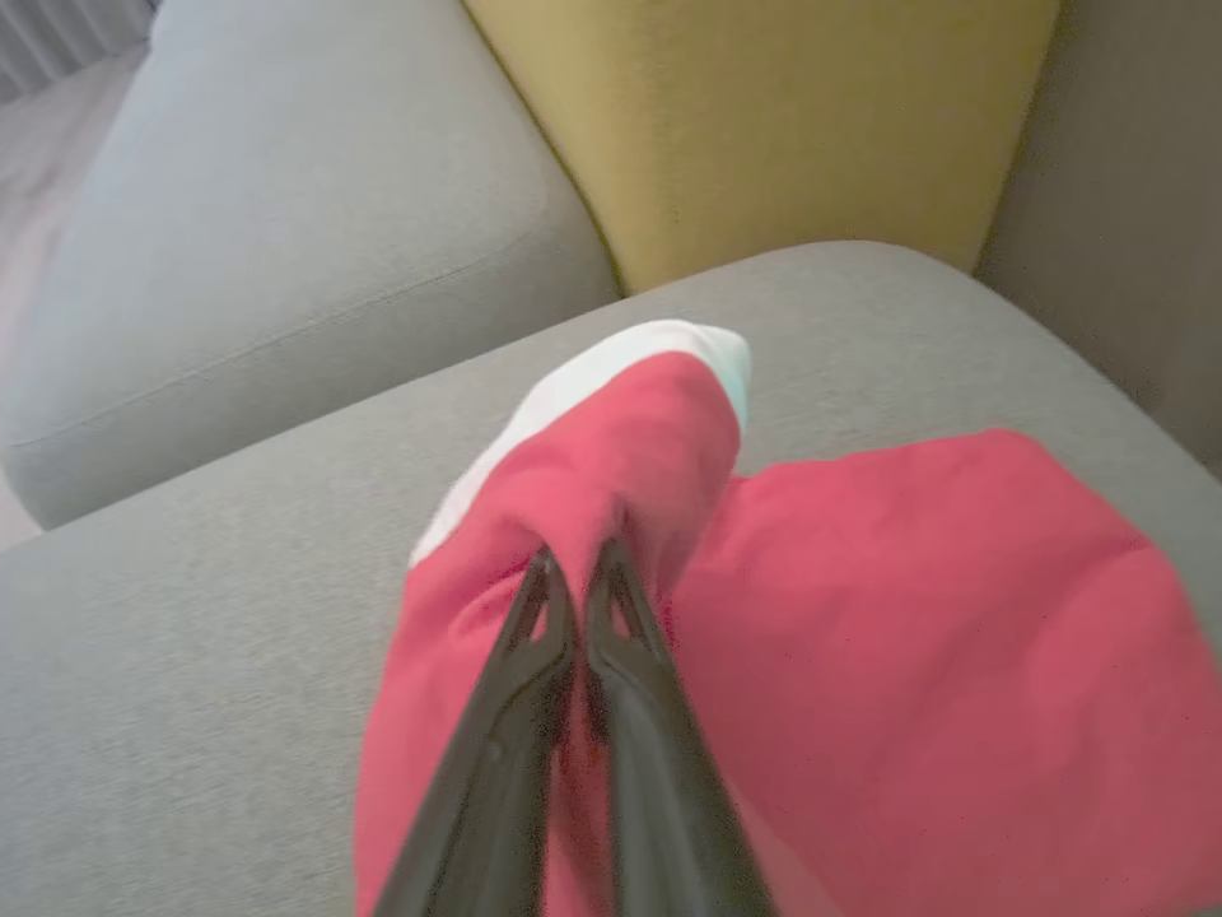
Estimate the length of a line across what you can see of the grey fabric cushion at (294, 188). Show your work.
True size ≈ 50.2 cm
Endpoints: (41, 291), (517, 99)
Apparent size = sqrt((517 - 41)^2 + (291 - 99)^2) = 513 px
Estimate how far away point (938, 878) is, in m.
0.166
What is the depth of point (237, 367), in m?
0.500
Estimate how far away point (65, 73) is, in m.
2.748
